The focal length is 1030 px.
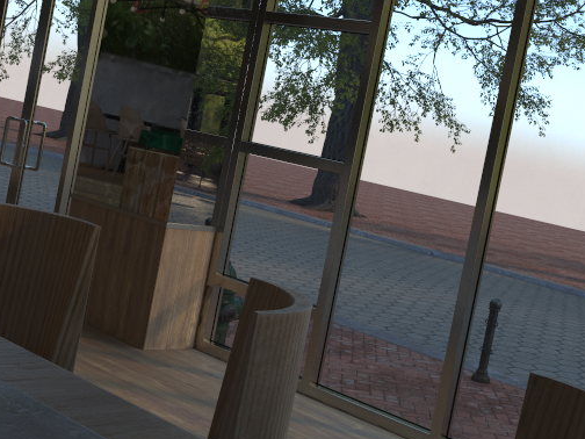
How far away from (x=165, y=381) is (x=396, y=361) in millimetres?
1254

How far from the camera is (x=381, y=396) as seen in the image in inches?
221

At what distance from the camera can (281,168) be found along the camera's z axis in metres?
6.33

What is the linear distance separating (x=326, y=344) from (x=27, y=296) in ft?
10.4

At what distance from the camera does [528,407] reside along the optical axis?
1835 mm

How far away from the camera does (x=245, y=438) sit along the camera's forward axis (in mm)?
2019

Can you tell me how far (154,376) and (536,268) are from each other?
220cm

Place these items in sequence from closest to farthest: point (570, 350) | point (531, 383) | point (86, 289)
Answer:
point (531, 383)
point (86, 289)
point (570, 350)

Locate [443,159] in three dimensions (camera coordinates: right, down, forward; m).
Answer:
(0.80, -0.32, 5.43)

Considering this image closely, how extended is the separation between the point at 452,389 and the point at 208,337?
6.39ft

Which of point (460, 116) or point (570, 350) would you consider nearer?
point (570, 350)

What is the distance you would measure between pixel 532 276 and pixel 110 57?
10.9 feet

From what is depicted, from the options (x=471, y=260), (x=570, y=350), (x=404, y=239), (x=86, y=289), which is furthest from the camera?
(x=404, y=239)

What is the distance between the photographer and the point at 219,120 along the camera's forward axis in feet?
21.2

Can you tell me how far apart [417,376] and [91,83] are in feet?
12.1

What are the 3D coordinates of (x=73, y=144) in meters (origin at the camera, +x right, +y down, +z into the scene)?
(-1.57, -0.55, 7.87)

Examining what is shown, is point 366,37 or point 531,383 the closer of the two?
point 531,383

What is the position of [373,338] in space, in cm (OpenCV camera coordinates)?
(44, 66, 570)

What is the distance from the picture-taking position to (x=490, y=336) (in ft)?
16.8

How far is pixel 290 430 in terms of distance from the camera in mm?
5212

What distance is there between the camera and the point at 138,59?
264 inches

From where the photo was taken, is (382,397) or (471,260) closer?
(471,260)

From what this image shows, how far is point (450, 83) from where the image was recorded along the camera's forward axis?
5.44 meters
